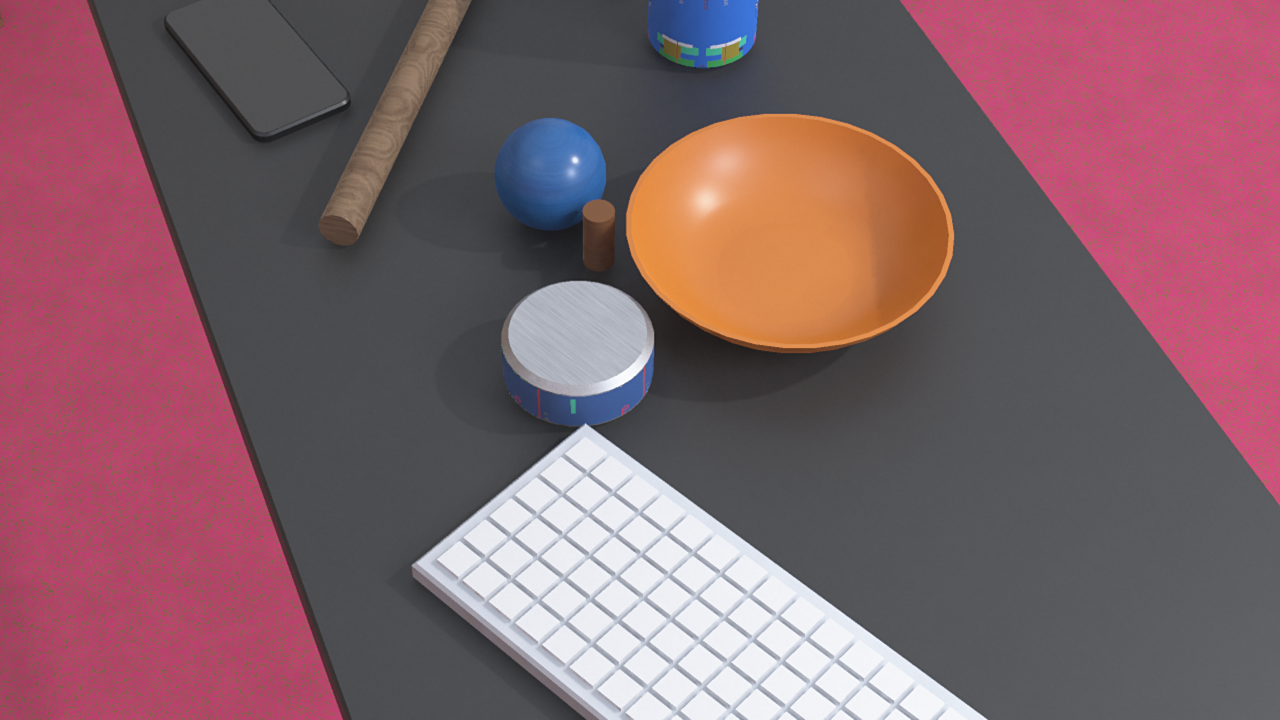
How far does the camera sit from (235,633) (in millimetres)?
2090

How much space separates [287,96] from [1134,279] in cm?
138.5

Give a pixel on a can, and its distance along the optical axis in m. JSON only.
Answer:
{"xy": [577, 353], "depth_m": 1.132}

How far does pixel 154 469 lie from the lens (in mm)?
2226

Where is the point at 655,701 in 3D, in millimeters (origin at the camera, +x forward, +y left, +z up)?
(1009, -8, -167)

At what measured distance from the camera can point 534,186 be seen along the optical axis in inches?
47.02

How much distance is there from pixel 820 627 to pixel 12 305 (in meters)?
1.582

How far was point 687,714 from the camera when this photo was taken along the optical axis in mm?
1004

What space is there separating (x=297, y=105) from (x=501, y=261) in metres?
0.184

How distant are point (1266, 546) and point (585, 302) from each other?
39.2cm

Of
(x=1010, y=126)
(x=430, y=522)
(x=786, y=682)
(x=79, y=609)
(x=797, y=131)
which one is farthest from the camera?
(x=1010, y=126)

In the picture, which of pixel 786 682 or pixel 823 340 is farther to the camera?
pixel 823 340

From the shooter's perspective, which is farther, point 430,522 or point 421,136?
point 421,136

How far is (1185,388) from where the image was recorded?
1167 millimetres

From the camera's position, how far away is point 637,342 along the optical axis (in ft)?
3.731

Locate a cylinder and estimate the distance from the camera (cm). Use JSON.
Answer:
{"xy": [598, 235], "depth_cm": 119.7}

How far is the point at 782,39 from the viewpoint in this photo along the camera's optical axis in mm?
1359

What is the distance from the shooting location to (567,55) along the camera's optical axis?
134.6 centimetres

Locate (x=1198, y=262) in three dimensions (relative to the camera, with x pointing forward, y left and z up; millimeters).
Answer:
(2447, -664, 116)
